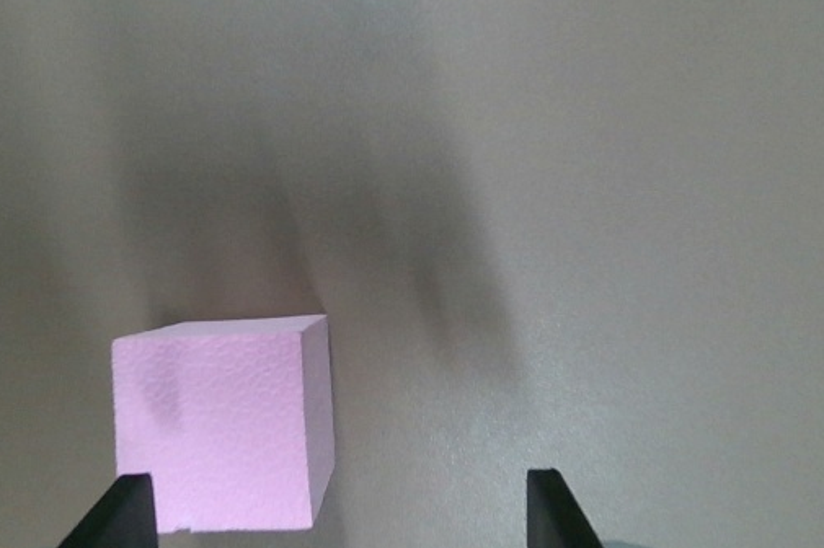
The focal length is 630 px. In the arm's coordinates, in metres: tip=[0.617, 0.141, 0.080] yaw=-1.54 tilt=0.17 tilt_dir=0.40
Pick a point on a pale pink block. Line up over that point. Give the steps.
Pale pink block: at (222, 402)
Going straight down, the gripper lands at: (368, 408)
Error right in the image ≈ -0.038 m
Error up in the image ≈ 0.015 m
Image right, in the arm's axes = (cos(yaw), sin(yaw)) = (cos(-1.54), sin(-1.54)) = (0.031, -1.000)
Image up, in the arm's axes = (-sin(yaw), cos(yaw)) = (1.000, 0.031)
Move = error right × image right + error up × image up = -0.038 × (0.031, -1.000) + 0.015 × (1.000, 0.031) = (0.014, 0.038) m
Goal = tip + move = (0.617, 0.141) + (0.014, 0.038) = (0.631, 0.179) m
Distance to move = √(0.014² + 0.038²) = 0.040 m
Already lined up (within 0.02 m)? 0.040 ≥ 0.02, so no
